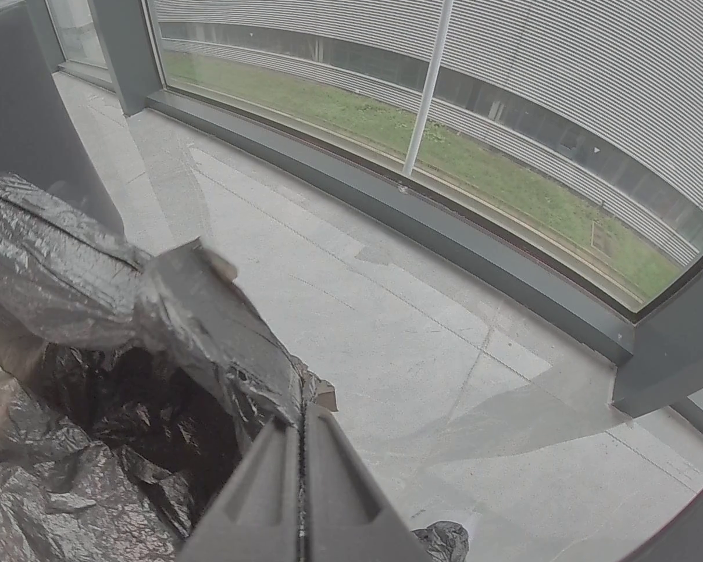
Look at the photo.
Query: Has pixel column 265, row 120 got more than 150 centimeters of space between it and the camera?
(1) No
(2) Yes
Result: (1) No
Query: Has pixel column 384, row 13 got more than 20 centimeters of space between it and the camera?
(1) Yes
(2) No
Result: (1) Yes
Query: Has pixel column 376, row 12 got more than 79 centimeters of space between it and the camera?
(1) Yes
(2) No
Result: (2) No
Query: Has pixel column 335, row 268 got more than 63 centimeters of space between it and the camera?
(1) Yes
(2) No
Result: (2) No
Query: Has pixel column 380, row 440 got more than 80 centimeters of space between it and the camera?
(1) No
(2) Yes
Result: (1) No
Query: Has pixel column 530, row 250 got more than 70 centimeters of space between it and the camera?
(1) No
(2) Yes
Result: (1) No
